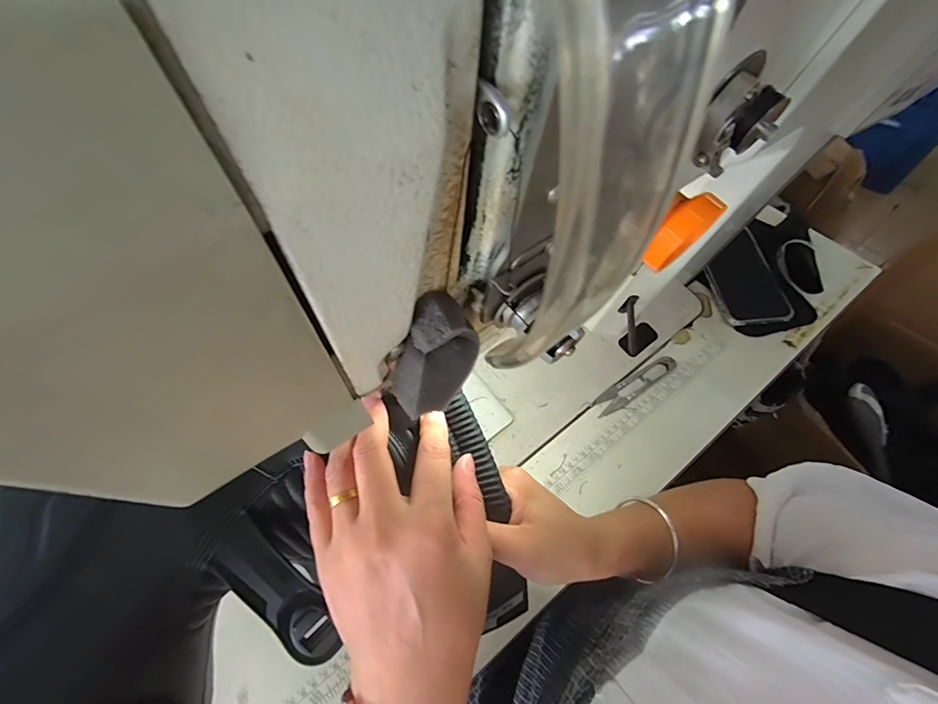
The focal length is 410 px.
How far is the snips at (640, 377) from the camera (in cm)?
48.0
